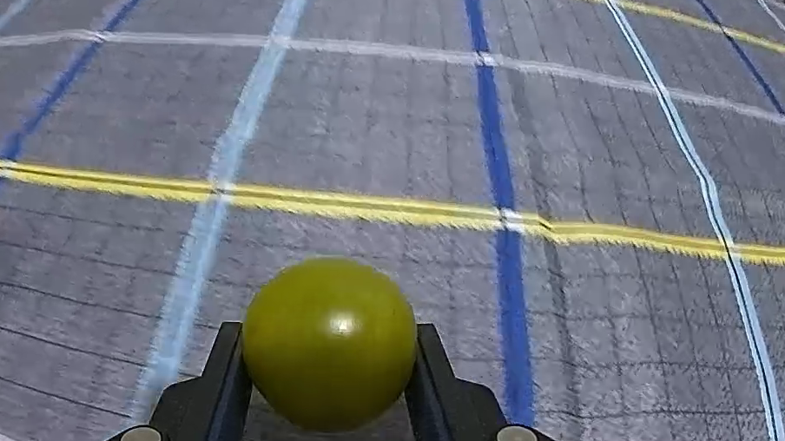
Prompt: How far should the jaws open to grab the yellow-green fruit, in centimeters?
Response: 3.4 centimeters.

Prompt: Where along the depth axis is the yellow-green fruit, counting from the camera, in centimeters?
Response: 9.5 centimeters.

